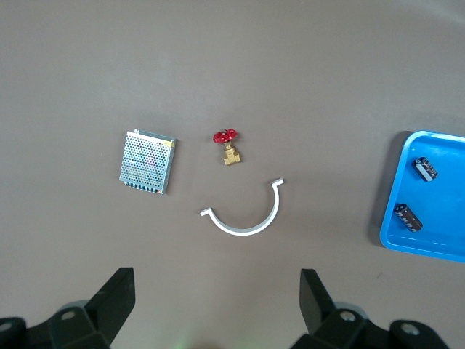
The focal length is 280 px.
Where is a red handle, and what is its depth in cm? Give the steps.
Position in the image: (225, 136)
Edges: (213, 139), (236, 132)
Span in pixels = sqrt((236 - 213)**2 + (139 - 132)**2) = 24 px
True span ~ 5.2 cm
Distance = focal length * true span / span in pixels = 280 * 5.2 / 24 = 60.7 cm
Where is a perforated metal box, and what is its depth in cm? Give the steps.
Position in the image: (149, 152)
Edges: (141, 189), (152, 133)
Span in pixels = sqrt((152 - 141)**2 + (189 - 133)**2) = 57 px
True span ~ 12.6 cm
Distance = focal length * true span / span in pixels = 280 * 12.6 / 57 = 61.9 cm
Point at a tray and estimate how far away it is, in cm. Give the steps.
Position in the image: (437, 201)
Edges: (421, 254), (442, 133)
Span in pixels = sqrt((442 - 421)**2 + (254 - 133)**2) = 123 px
True span ~ 26.3 cm
Distance = focal length * true span / span in pixels = 280 * 26.3 / 123 = 59.9 cm
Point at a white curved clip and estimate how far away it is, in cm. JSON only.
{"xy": [256, 229], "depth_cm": 63.3}
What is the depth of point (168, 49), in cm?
60.0
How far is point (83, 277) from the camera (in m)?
0.696
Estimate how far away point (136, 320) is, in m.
0.707
